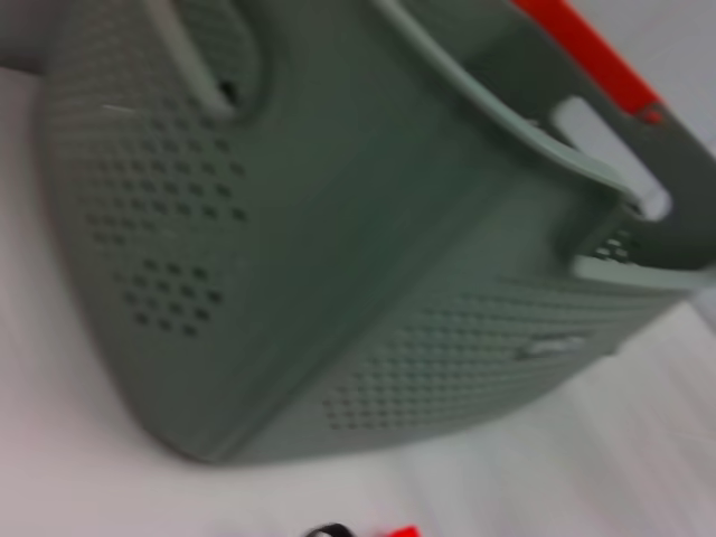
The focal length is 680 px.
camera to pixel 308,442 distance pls 11.6 inches
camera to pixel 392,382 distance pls 10.9 inches
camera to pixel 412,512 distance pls 13.4 inches
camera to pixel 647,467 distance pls 20.9 inches
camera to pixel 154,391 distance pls 10.6 inches
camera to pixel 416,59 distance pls 7.0 inches
